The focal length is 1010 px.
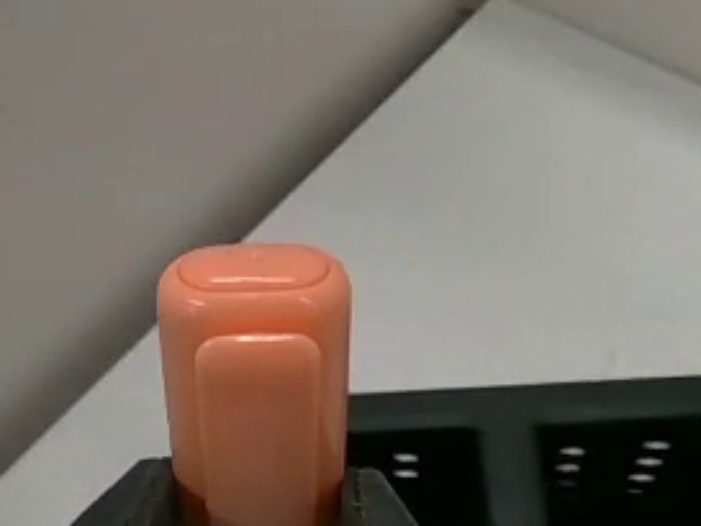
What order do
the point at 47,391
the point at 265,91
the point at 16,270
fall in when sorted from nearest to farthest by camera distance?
the point at 16,270
the point at 47,391
the point at 265,91

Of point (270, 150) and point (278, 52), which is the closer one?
point (278, 52)

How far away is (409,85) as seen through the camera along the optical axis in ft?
2.02

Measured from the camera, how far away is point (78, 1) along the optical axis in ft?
1.29

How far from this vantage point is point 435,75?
622mm

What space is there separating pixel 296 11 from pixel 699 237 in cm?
24.0

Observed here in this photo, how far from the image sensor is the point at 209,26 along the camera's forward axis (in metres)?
0.47

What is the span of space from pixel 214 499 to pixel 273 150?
0.45 m

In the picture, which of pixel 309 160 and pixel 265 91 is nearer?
pixel 265 91

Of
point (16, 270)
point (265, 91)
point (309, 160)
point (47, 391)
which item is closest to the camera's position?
point (16, 270)

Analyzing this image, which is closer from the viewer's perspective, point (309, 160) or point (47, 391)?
point (47, 391)

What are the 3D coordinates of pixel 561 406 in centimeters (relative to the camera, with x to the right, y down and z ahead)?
(6.9, 4.7, 33.0)

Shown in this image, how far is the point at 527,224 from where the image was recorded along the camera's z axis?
548mm

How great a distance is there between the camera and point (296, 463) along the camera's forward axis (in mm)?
131

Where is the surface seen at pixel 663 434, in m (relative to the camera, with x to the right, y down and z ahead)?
(0.103, 0.057, 0.333)

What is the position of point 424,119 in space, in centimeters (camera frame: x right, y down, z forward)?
(4.2, -8.2, 59.9)

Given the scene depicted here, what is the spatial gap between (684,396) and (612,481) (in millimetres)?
44

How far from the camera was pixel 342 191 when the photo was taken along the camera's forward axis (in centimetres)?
56.8

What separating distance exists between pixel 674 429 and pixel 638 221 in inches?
9.17

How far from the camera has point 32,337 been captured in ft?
1.55

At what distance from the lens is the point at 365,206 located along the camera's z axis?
0.56 meters

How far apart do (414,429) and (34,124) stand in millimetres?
202

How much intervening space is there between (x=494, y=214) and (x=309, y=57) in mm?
131
